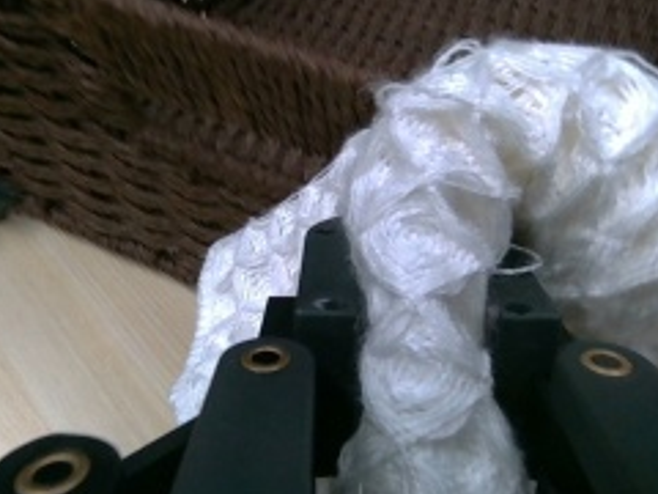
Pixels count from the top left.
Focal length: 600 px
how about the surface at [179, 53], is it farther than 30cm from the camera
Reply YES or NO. NO.
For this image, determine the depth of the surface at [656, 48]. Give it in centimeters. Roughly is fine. It's about 33cm away.
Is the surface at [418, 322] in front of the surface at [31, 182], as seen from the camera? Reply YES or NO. YES.
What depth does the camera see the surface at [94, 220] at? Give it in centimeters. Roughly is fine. The surface at [94, 220] sits about 23cm away.
